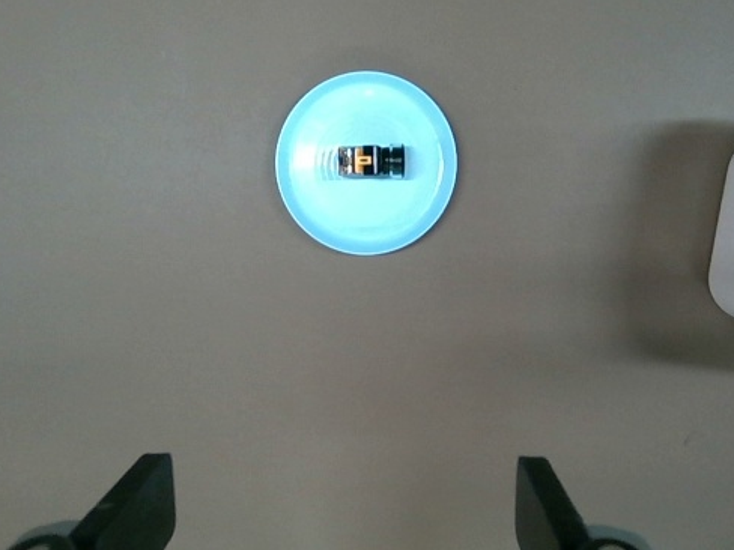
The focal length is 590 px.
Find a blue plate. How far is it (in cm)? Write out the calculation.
Pixel: (363, 107)
Opposite edges: (301, 99), (430, 228)
Span in pixels = sqrt((430 - 301)^2 + (228 - 99)^2) = 182 px
Actual span: about 18.7 cm
Distance = focal length * actual span / span in pixels = 590 * 18.7 / 182 = 60.6 cm
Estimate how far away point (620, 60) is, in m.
0.59
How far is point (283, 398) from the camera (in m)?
0.65
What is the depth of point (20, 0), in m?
0.61
